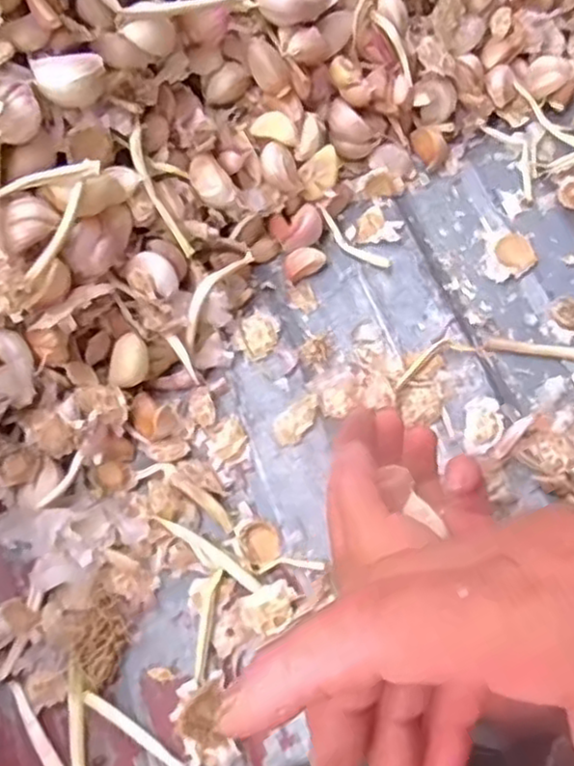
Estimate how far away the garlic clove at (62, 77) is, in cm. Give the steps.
Edges: (33, 78), (105, 78)
Real size ~ 3.4 cm
Size in the image = 105 - 33 = 72 px
Focal length ~ 710 px
Depth = focal length * real size / size in the image = 710 * 3.4 / 72 = 33.5 cm
